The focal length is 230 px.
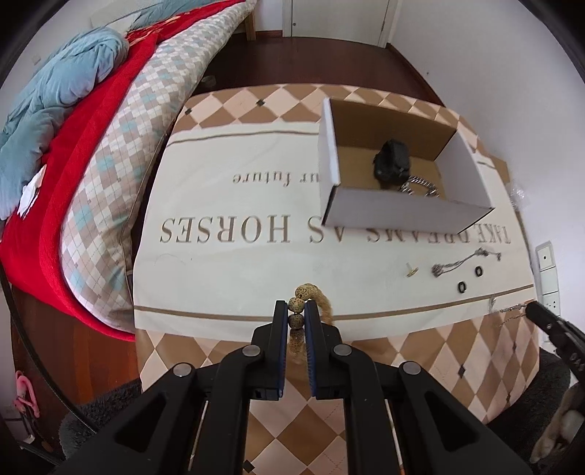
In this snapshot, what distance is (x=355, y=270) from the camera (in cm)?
21.1

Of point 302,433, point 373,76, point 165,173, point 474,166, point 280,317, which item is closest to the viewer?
point 280,317

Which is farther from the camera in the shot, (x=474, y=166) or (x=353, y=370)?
(x=474, y=166)

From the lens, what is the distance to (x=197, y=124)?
27.5 centimetres

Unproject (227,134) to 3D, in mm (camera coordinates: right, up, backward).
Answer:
(-89, 153, -266)

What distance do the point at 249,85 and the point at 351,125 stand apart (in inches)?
43.50

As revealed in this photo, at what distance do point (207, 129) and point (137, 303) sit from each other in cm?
24.3

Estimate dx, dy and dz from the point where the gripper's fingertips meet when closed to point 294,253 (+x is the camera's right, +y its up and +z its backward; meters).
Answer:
(0.001, 0.029, -0.085)

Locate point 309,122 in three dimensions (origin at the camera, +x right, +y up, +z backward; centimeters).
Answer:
(2.1, 17.4, -27.6)

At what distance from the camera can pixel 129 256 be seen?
268mm

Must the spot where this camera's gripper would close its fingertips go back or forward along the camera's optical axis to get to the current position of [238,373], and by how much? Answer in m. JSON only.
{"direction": "back", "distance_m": 0.063}

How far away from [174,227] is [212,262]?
6.3cm

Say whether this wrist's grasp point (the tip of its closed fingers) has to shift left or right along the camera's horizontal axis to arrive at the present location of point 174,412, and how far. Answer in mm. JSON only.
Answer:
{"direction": "left", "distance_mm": 36}

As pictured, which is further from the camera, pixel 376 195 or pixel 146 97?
pixel 146 97

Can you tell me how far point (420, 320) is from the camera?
195mm

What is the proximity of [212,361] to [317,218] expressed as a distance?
174 mm

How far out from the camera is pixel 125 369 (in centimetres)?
53.8

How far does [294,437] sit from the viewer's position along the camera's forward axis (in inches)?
6.14

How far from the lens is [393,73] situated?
44.24 inches

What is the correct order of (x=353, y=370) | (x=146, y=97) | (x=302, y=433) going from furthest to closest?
1. (x=146, y=97)
2. (x=302, y=433)
3. (x=353, y=370)

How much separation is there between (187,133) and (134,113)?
16.2 centimetres

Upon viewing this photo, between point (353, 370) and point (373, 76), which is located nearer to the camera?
point (353, 370)

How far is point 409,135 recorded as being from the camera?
9.00 inches

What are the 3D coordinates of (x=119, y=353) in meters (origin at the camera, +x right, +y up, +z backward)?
(-0.623, -0.377, -0.553)

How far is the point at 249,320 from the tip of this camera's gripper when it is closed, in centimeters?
8.1

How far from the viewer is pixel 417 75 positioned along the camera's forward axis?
1.060m

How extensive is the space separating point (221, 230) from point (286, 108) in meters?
0.208
